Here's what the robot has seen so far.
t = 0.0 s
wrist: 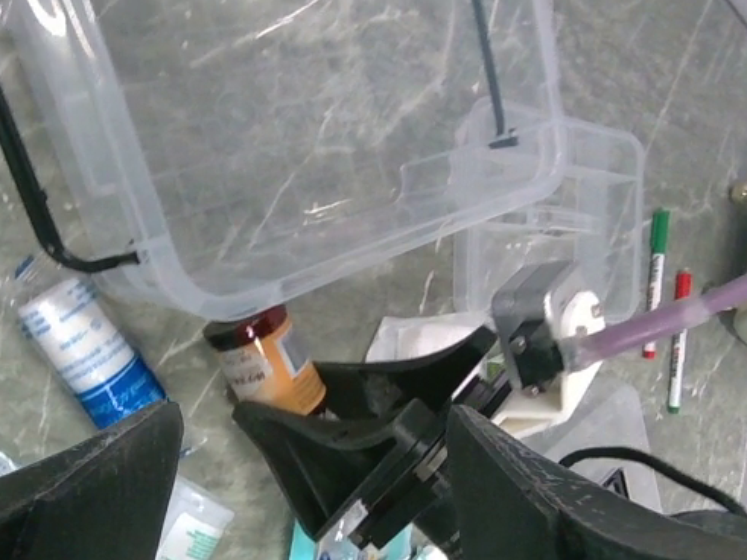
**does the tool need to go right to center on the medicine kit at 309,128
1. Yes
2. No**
2.

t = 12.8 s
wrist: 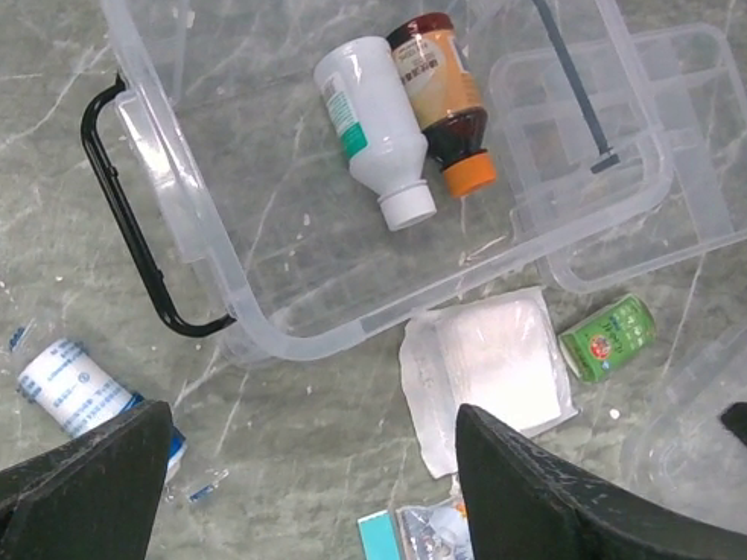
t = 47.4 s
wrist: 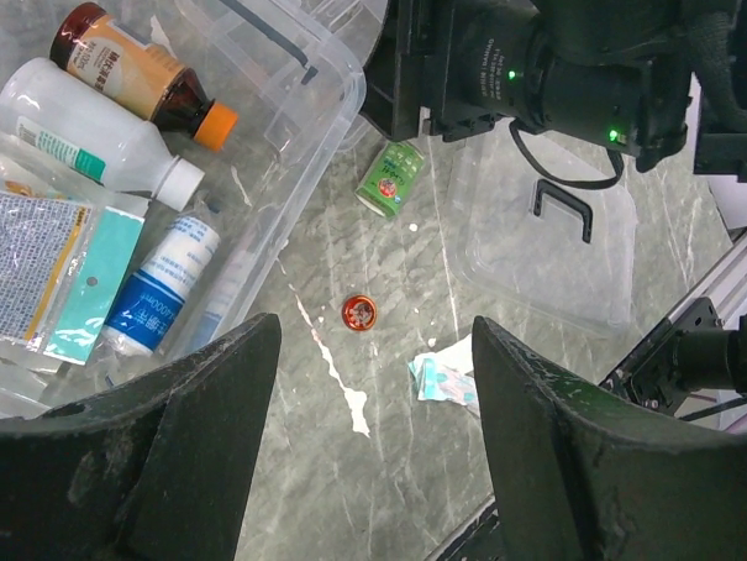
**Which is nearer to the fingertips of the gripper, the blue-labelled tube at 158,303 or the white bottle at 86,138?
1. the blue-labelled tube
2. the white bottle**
1.

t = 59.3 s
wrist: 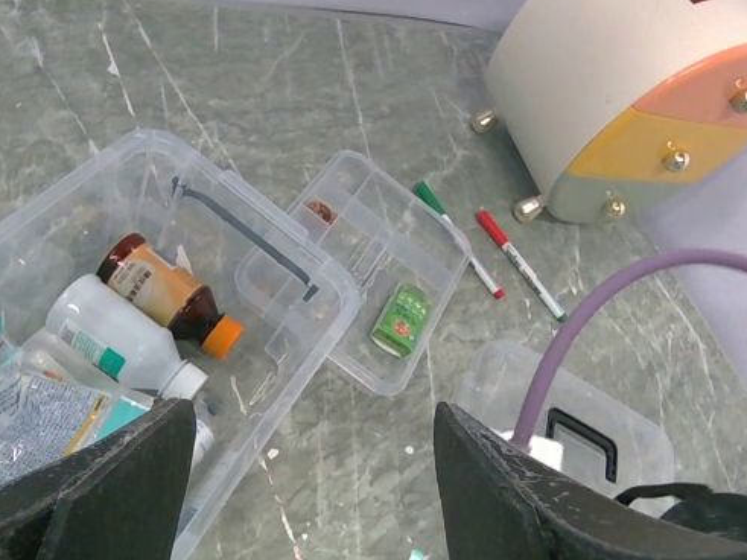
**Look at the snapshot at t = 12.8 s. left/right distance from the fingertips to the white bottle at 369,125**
1.4 cm to the right.

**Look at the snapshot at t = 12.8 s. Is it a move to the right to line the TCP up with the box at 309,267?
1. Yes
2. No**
2.

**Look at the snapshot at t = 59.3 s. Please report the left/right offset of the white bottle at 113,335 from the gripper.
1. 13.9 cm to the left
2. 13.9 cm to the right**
1.

